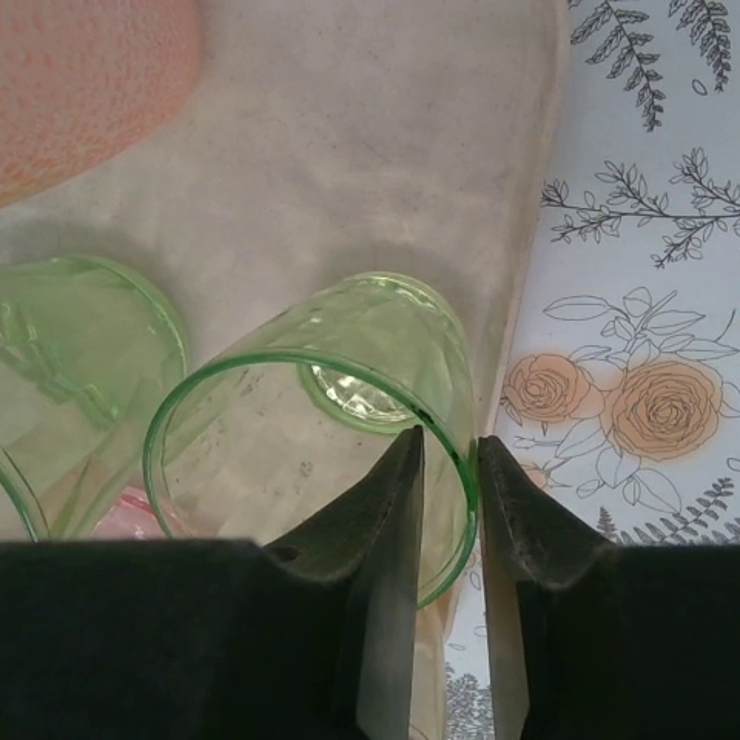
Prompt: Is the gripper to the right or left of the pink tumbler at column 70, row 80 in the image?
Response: right

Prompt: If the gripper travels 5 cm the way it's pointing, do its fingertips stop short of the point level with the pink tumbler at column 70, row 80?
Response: no

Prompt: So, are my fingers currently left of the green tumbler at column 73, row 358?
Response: no

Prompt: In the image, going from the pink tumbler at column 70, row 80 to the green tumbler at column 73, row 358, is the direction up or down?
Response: down

